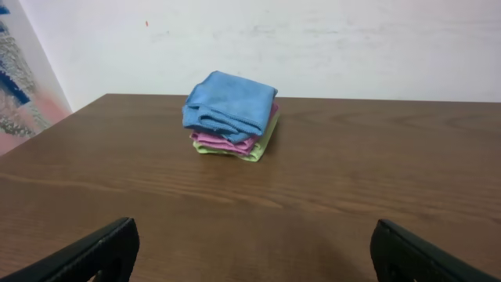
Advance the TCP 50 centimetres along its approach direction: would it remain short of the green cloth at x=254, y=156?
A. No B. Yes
A

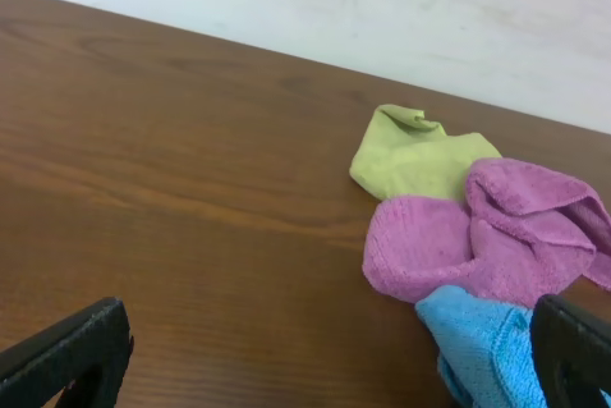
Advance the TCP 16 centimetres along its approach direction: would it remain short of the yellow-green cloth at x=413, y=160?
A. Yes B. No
A

